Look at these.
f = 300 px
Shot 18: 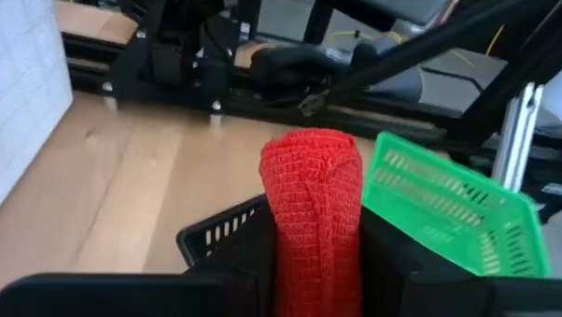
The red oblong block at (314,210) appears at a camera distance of 7.6 cm.
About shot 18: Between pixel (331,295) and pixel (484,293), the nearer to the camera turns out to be pixel (484,293).
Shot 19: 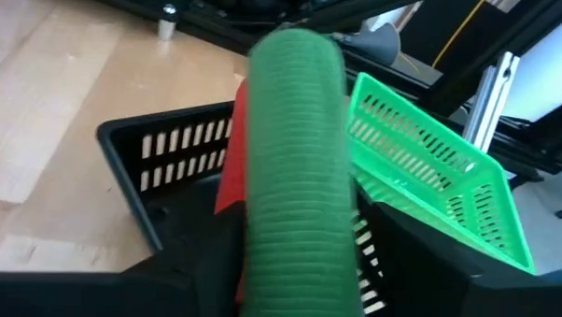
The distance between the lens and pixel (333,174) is 9.3 cm.
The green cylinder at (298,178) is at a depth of 9.1 cm.
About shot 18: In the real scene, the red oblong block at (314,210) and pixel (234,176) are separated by 21.2 cm, point to point.
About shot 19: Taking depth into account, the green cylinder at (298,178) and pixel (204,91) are 17.5 cm apart.
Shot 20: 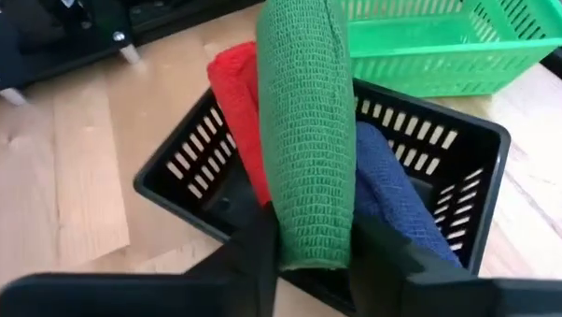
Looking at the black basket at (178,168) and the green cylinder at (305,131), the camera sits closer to the green cylinder.
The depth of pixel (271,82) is 9.8 cm.
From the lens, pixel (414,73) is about 19.6 cm away.
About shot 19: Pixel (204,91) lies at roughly 24.2 cm from the camera.
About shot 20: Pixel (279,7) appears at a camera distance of 10.2 cm.
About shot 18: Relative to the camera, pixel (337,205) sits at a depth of 7.8 cm.
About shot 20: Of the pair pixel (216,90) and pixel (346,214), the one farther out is pixel (216,90).
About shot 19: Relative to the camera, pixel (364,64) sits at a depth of 35.4 cm.
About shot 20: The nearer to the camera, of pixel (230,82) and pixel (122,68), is pixel (230,82).
